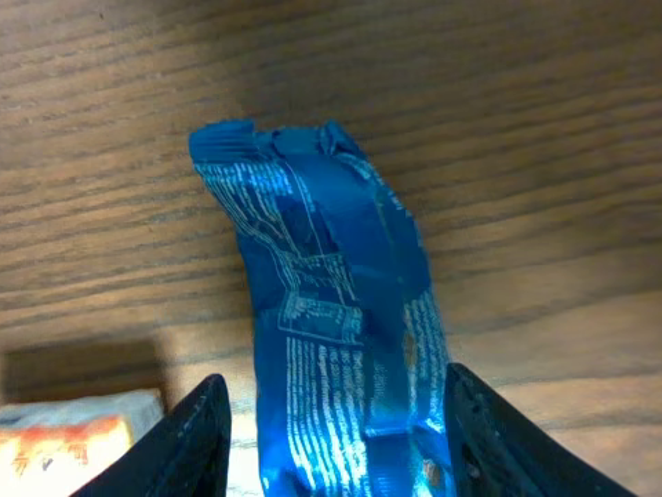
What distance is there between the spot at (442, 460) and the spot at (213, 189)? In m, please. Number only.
0.086

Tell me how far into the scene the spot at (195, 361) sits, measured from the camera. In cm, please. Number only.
14.1

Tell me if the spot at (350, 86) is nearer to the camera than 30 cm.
yes

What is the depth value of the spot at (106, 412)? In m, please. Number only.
0.118

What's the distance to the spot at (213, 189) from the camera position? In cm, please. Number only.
10.7

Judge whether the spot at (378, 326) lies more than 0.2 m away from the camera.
no

